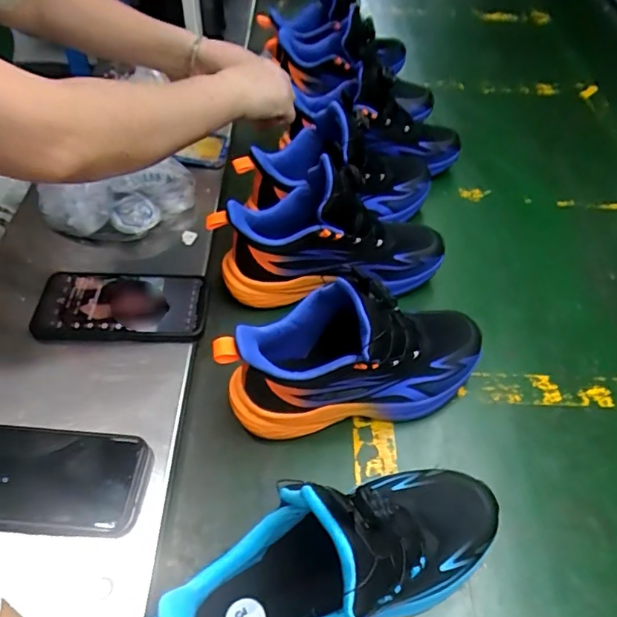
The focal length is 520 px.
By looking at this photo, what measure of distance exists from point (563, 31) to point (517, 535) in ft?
3.907

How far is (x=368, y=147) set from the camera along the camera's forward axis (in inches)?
26.23

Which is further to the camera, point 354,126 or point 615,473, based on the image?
point 354,126

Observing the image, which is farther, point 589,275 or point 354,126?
point 589,275

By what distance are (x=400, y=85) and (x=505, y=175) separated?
21.2cm

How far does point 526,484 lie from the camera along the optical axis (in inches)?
18.03

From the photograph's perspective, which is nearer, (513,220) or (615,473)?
(615,473)

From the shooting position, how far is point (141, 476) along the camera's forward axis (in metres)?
0.424

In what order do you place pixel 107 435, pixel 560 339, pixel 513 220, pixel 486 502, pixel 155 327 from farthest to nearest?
pixel 513 220, pixel 560 339, pixel 155 327, pixel 107 435, pixel 486 502

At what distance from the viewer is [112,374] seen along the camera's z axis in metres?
0.484

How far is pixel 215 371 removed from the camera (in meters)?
0.501

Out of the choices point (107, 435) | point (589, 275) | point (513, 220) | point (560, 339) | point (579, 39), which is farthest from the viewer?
point (579, 39)

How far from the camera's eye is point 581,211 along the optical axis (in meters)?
0.714

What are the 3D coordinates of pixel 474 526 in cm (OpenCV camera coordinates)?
(12.1, 15.9, 38.0)

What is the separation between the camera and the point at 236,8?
1058 mm

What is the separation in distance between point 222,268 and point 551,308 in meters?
0.375

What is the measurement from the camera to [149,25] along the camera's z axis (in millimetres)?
675

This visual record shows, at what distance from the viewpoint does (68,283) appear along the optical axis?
21.34 inches

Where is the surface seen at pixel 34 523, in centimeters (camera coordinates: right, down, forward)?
(-20.6, 16.2, 39.2)

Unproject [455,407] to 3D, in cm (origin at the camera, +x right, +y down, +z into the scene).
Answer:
(14.3, 9.6, 50.5)

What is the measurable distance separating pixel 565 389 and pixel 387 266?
21.7 cm

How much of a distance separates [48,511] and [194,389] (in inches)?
6.01

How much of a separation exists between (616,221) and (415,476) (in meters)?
0.513
